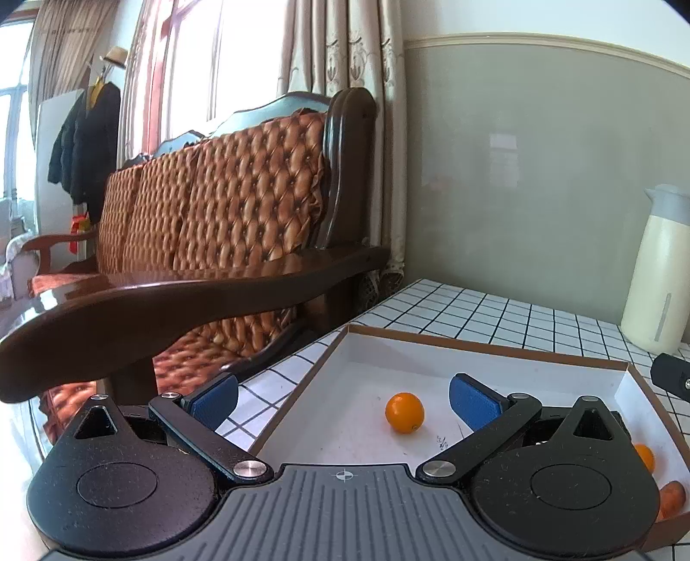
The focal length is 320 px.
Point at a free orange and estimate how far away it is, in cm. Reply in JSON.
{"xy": [403, 408], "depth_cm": 24.0}
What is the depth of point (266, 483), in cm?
5.6
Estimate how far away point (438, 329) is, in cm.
44.1
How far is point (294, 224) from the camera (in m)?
0.584
